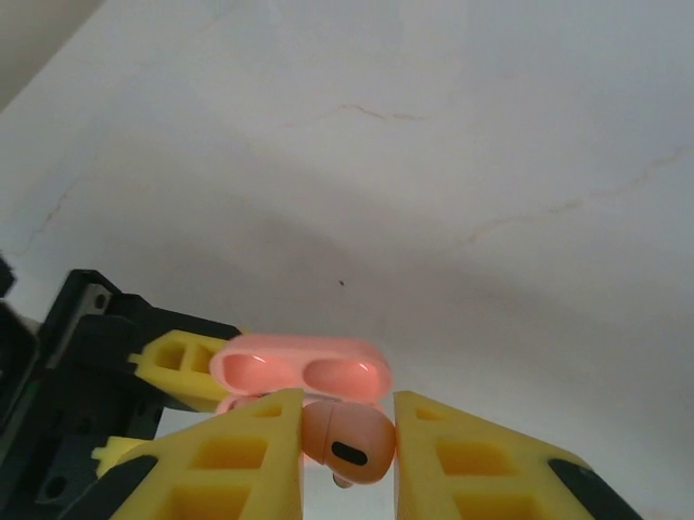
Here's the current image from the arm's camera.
Could you estimate how much farther the spot at pixel (x=403, y=243) is from the camera than the spot at pixel (x=690, y=365)?
[A] 14.2 centimetres
[B] 7.0 centimetres
[C] 3.5 centimetres
[B] 7.0 centimetres
Give the depth of the spot at pixel (x=211, y=66) relative to the camera.
[A] 41.6 centimetres
[B] 24.7 centimetres
[A] 41.6 centimetres
Is the spot at pixel (x=253, y=128) more remote from the camera than the spot at pixel (x=409, y=226)?
[A] No
[B] Yes
[B] Yes
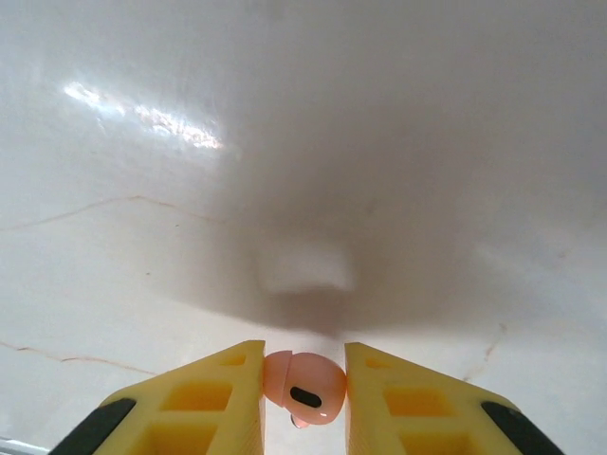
Give the depth of the spot at pixel (x=48, y=141) relative to the camera.
[A] 7.4 centimetres
[B] 5.2 centimetres
[A] 7.4 centimetres
Is the spot at pixel (x=282, y=168) more remote from the camera than the spot at pixel (x=42, y=350)?
[A] Yes
[B] No
[B] No
